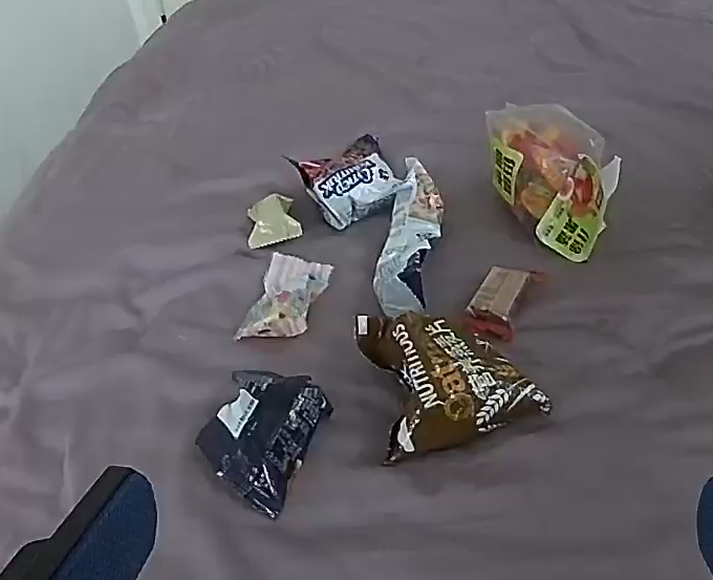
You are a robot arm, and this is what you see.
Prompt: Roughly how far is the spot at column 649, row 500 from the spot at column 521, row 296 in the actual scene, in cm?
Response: 14.6 cm

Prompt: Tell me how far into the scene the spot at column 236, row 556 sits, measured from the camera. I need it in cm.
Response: 27.1 cm

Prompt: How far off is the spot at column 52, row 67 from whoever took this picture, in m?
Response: 1.810 m

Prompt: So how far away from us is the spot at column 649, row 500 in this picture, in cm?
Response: 25.3 cm

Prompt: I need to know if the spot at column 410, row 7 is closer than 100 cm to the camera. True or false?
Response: True

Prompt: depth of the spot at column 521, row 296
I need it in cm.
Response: 36.4 cm

